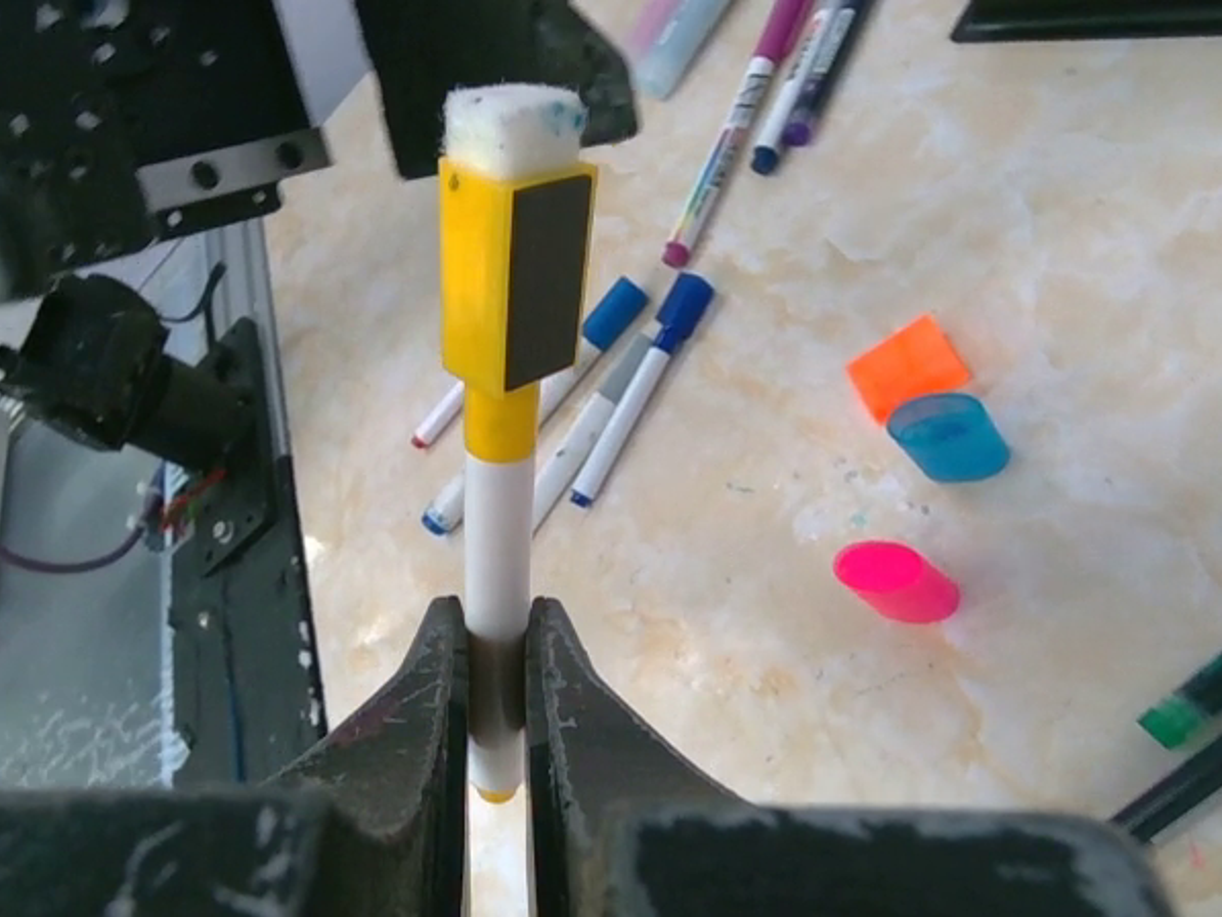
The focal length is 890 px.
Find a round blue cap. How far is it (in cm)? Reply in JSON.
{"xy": [623, 301], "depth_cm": 38.0}
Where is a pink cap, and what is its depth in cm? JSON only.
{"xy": [883, 572], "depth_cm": 24.4}
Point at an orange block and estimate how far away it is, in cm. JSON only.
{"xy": [911, 367], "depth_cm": 28.0}
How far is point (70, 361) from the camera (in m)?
0.48
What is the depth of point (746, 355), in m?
0.34
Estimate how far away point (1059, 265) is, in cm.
27.3
